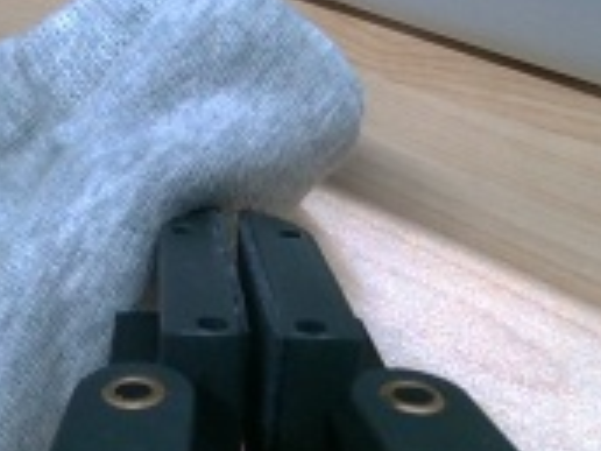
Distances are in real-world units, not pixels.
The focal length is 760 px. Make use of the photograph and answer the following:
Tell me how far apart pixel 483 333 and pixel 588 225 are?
2.9 cm

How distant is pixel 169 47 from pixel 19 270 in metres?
0.032

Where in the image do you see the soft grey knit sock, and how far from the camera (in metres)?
(61, 228), 0.087 metres

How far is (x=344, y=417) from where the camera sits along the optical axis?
0.072 meters

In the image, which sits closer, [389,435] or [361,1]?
[389,435]

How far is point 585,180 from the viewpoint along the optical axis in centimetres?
14.7

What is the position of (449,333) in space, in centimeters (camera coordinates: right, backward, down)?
(2.4, -13.0, 1.8)

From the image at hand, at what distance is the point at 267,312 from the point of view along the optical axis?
0.078 m

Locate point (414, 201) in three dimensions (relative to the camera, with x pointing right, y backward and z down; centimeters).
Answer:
(2.0, -14.6, -0.4)

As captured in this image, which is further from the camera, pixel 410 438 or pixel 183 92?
pixel 183 92

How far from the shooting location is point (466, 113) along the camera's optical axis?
15.7 cm

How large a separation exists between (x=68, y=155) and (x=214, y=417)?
39mm

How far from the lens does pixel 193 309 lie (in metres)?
0.076

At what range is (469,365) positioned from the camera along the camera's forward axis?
0.416 ft

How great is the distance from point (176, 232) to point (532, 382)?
2.57 inches

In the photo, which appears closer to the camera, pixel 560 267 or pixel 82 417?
pixel 82 417

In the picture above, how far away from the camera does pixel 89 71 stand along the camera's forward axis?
9.2cm

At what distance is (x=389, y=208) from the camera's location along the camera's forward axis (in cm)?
14.5
